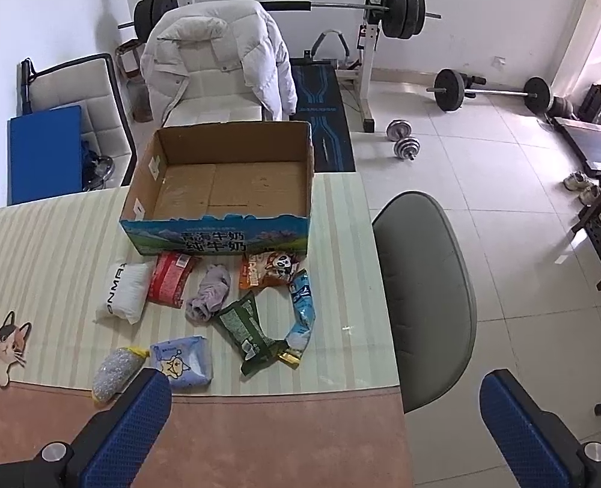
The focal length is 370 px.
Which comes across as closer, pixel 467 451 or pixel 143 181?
pixel 143 181

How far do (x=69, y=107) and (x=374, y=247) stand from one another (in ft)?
3.815

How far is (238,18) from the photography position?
4.122 ft

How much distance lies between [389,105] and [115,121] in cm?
162.7

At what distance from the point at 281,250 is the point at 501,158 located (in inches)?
72.26

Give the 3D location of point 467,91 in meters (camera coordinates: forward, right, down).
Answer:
(2.221, 1.125, -1.072)

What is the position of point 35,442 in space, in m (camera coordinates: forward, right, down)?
(0.464, -0.483, 0.340)

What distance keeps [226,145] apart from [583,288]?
1.728 metres

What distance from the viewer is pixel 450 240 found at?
0.548 metres

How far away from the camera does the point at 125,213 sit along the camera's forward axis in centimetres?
62.6

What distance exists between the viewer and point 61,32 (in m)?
1.211

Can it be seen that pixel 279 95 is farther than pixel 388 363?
Yes

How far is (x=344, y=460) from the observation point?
47.9 cm

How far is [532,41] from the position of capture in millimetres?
1954

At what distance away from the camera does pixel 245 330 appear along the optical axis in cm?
55.8

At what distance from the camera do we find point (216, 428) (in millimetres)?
507

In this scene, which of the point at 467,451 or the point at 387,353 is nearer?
the point at 387,353

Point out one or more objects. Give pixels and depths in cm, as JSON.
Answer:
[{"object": "blue tissue pack", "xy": [181, 363], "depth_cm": 53.5}]
